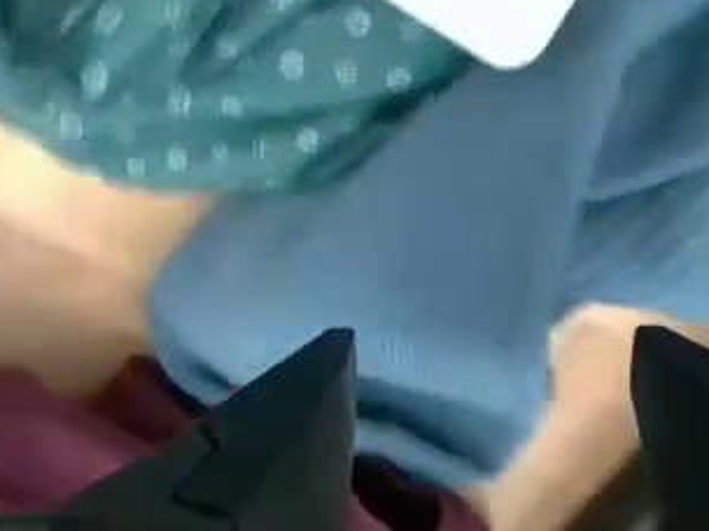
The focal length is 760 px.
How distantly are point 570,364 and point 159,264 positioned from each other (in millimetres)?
111

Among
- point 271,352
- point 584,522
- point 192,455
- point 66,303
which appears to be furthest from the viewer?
point 584,522

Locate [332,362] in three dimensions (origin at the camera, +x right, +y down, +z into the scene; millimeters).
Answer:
(-2, 12, 92)

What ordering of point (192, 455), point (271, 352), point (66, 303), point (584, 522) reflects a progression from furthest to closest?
point (584, 522) > point (66, 303) > point (271, 352) > point (192, 455)

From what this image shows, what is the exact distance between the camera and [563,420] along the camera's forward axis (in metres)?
0.214

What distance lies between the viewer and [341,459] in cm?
9.5

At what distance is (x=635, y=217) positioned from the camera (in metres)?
0.154

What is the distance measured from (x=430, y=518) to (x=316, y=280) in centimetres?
9.7

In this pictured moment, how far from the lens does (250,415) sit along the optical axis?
0.078 metres

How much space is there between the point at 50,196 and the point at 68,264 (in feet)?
0.060

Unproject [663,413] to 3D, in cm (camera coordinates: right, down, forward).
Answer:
(3.8, 1.8, 9.1)

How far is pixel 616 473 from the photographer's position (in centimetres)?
22.1

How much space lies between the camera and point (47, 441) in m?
0.165

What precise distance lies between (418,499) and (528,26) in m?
0.146

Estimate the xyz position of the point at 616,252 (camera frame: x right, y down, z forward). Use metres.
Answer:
(0.056, -0.003, 0.156)

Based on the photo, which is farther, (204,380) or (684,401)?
(204,380)

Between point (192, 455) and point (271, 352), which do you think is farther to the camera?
point (271, 352)

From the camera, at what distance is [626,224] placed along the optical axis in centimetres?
15.5

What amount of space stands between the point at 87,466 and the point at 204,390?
0.093ft

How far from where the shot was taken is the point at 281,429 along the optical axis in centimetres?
7.4

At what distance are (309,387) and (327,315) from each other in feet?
0.200

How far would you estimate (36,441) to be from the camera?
16.5 cm
